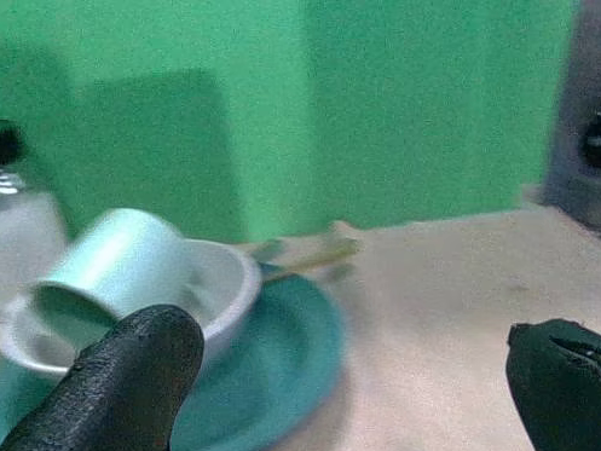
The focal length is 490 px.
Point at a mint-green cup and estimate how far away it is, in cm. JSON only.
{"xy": [128, 265], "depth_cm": 30.5}
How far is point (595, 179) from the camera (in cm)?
81.8
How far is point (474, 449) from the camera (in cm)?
27.8
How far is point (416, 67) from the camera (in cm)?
46.7
